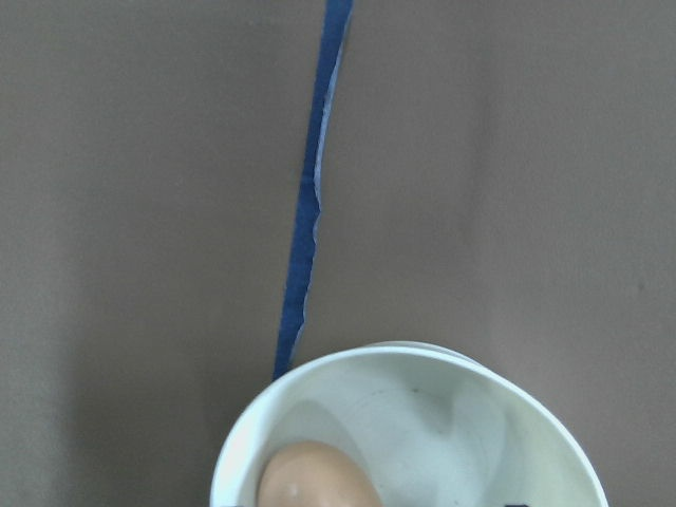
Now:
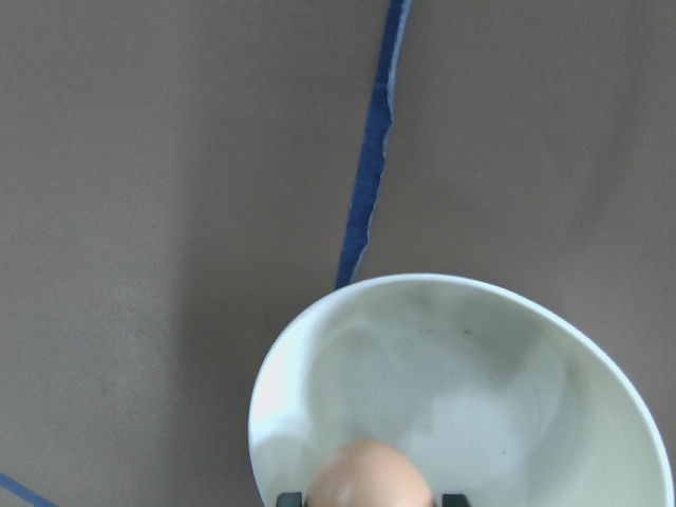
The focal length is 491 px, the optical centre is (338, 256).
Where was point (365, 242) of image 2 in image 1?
[302, 321]
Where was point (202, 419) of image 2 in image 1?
out of view
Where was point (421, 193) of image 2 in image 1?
[351, 274]
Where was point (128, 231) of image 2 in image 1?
[51, 323]
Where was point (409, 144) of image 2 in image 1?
[337, 230]
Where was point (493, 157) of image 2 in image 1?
[413, 241]
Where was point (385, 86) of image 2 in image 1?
[312, 179]
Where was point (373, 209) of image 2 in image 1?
[307, 290]
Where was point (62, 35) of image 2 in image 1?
out of view
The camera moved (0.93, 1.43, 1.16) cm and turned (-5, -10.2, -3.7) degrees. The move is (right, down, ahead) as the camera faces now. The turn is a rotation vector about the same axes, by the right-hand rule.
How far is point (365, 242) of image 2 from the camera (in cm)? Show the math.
Same point in image 1: (302, 321)
Lens distortion: small
Corrected for the turn = (302, 321) rotated by (5, 10.2, 3.7) degrees = (387, 278)
Disparity in y = 278 − 242 = 36 px
Pixels from centre = 278 − 256 = 22 px
Depth = (focal length × move down − pixels from centre × move ahead) / disparity = (491 × 1.43 − 22 × 1.16) / 36 = (702.13 − 25.52) / 36 = 676.61 / 36 = 18.8 cm
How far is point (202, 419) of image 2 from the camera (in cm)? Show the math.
Same point in image 1: out of view, so can't triangulate
Estimated depth ≈ 23.7 cm
